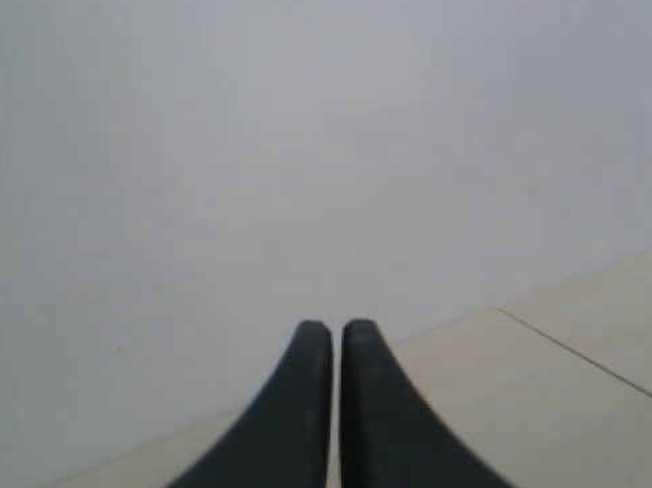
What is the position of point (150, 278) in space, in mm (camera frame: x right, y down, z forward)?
(-153, 30, 587)

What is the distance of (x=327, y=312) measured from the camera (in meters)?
0.661

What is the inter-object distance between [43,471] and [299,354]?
23.62 inches

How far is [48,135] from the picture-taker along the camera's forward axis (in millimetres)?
522

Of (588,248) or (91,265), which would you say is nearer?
(91,265)

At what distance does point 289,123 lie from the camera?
0.581 metres

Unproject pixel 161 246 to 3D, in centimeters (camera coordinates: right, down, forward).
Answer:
(-14.3, 0.2, 58.0)

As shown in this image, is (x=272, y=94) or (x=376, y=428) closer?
(x=376, y=428)

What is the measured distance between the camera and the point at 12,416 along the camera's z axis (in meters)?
0.593

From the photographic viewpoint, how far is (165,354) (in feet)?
2.029

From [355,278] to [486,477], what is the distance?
1.929ft

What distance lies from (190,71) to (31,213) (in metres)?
0.170

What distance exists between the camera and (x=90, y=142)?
0.533 metres

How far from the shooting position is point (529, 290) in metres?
0.738

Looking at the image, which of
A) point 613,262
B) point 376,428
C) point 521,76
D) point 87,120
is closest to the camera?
point 376,428

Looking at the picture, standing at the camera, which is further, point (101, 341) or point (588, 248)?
point (588, 248)

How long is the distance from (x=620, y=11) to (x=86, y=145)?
534mm

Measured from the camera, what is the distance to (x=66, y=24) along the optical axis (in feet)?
1.634

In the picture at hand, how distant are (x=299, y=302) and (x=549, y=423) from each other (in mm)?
246

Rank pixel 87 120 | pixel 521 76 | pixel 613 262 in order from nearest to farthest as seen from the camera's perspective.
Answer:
pixel 87 120 → pixel 521 76 → pixel 613 262

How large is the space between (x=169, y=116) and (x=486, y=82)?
1.002 feet

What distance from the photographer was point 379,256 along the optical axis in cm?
65.9

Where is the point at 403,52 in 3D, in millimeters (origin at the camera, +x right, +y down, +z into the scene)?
(71, -176, 595)
